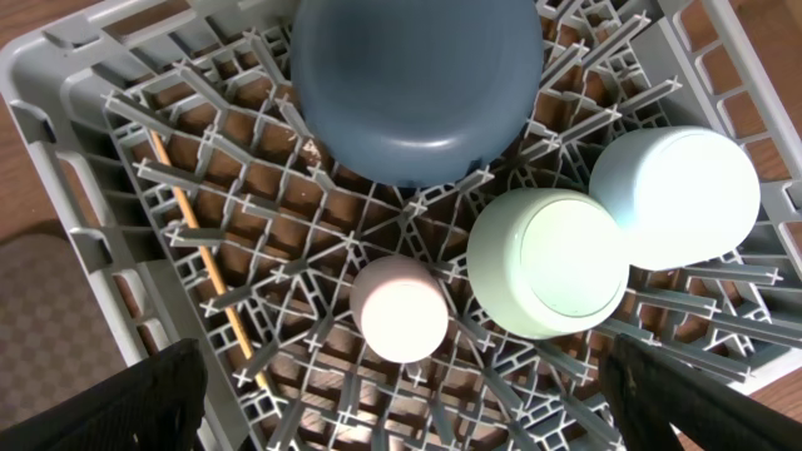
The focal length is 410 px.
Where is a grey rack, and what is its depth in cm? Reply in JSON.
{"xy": [140, 62], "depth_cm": 33.1}
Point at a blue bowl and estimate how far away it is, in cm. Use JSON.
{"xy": [416, 69], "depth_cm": 28.0}
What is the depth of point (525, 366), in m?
0.363
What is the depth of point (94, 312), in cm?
35.5
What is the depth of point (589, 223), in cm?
28.5
